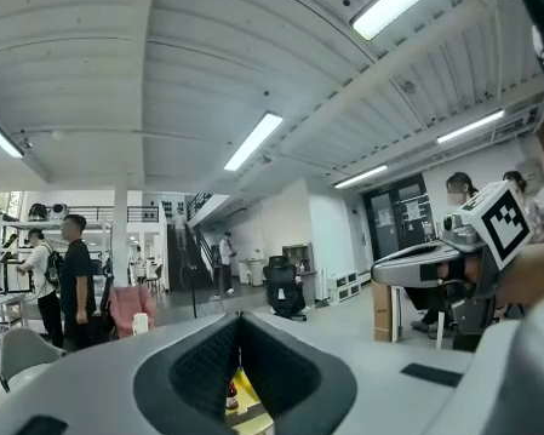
Estimate the distance between the camera and point (x=381, y=143).
It's roughly 10.4 ft from the lens.
Estimate the distance between the camera and point (x=182, y=121).
It's roughly 6.4 ft from the lens.
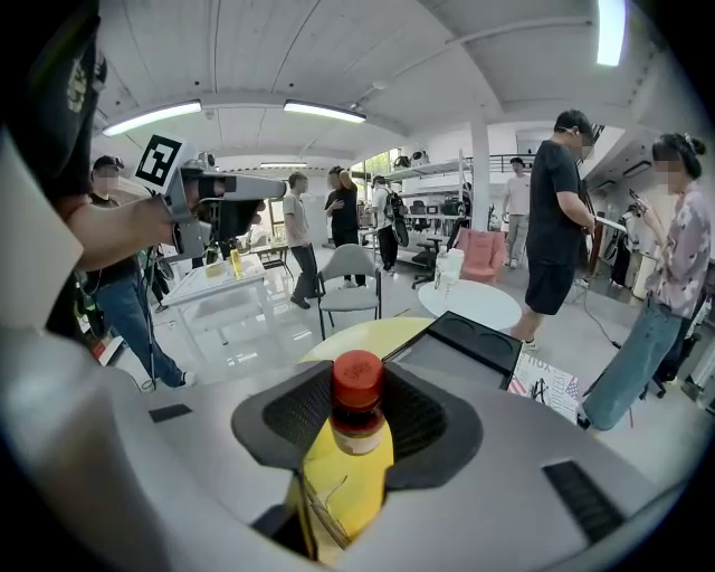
Estimate the distance between the camera and point (x=268, y=351).
It's roughly 4.7 ft from the lens.
Estimate the distance between the camera and point (x=230, y=317).
It's roughly 2.8 ft from the lens.
